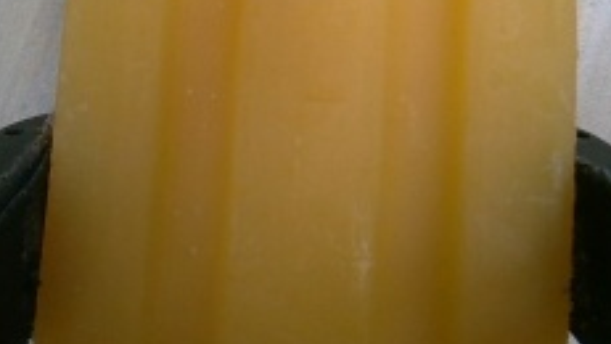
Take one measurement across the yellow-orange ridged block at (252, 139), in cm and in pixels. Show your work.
Physical size ~ 6.3 cm
Edge pixels: (54, 133), (573, 150)
Size in the image = sqrt((573 - 54)**2 + (150 - 133)**2) = 519 px
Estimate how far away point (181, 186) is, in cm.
8.1
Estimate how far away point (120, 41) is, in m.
0.080
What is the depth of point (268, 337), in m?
0.066
